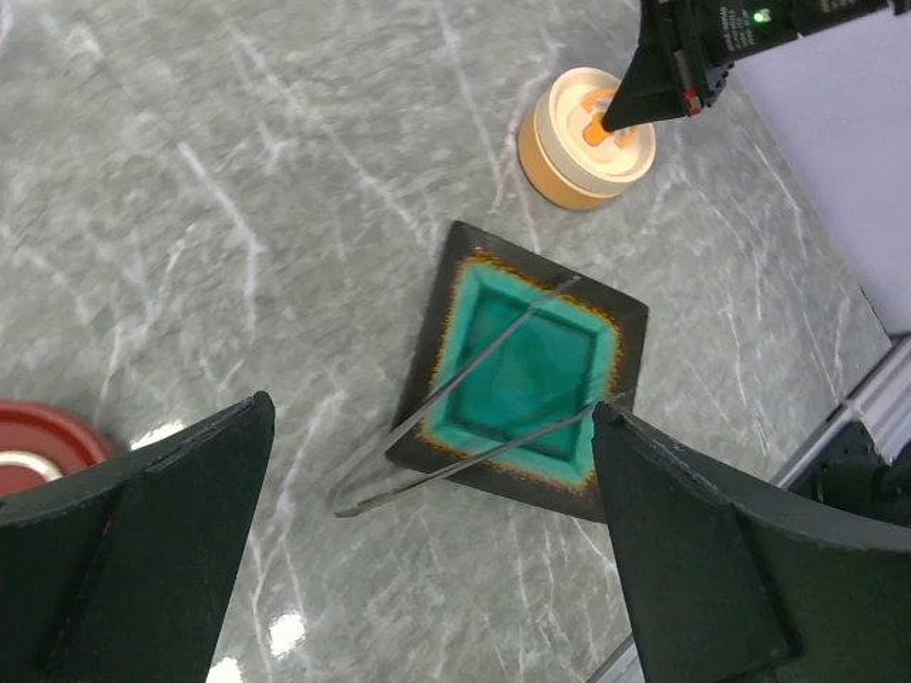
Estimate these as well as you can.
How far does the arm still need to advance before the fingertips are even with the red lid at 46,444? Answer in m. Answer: 0.07 m ahead.
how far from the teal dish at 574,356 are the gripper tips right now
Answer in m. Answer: Roughly 0.37 m.
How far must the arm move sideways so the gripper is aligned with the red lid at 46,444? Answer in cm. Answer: Close to 22 cm to the left.
